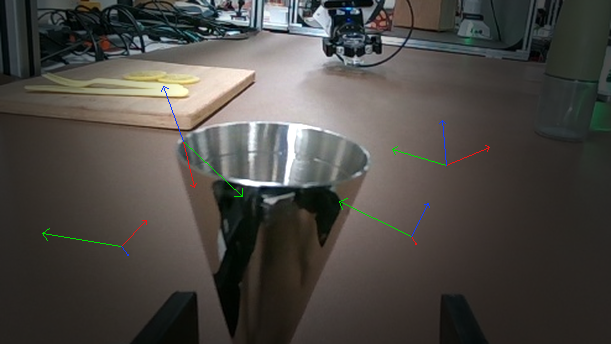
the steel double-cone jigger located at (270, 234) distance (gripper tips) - 7.6 centimetres
